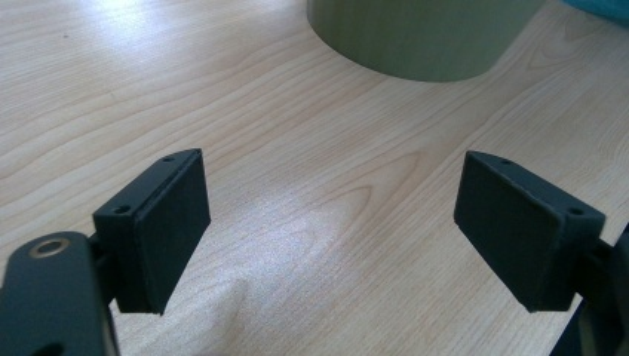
pixel (159,246)-to-pixel (22,144) depth gap (centimetres):
8.6
farther from lens, pixel (129,51) or pixel (169,116):
pixel (129,51)
pixel (22,144) / pixel (129,51) distance (centimetres):
8.6
pixel (120,294) z-depth (centimetres):
7.0
camera depth of pixel (570,333) (centimetres):
13.4
pixel (113,242) distance from lens (centimetres):
6.6
distance from pixel (169,116) to pixel (159,246) (centimetres):
12.6
est. distance pixel (570,333) to pixel (113,242) (centimetres):
17.2
